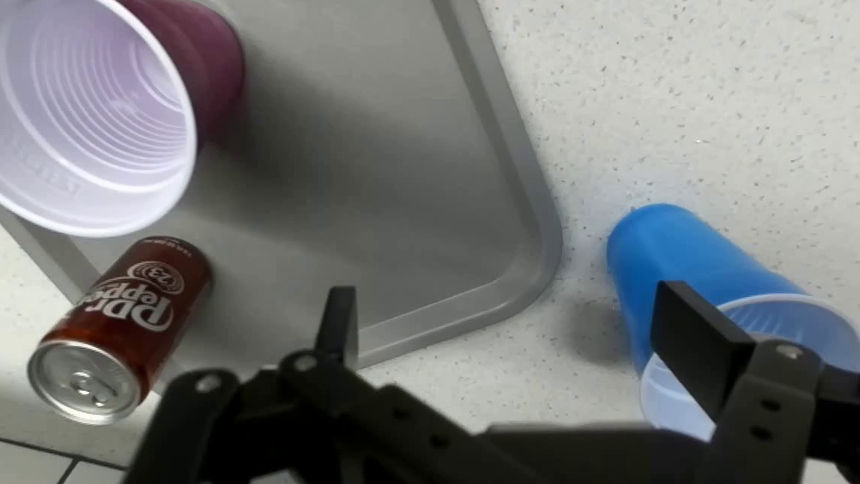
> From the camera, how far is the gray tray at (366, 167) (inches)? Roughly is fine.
I'd say 13 inches.
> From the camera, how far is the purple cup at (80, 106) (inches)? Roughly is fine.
I'd say 9 inches.
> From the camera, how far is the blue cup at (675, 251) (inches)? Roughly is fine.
I'd say 11 inches.
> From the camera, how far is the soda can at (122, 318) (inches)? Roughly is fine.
I'd say 11 inches.
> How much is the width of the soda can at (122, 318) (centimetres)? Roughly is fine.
5 centimetres
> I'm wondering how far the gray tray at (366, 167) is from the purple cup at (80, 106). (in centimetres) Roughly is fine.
Best guess: 14 centimetres.
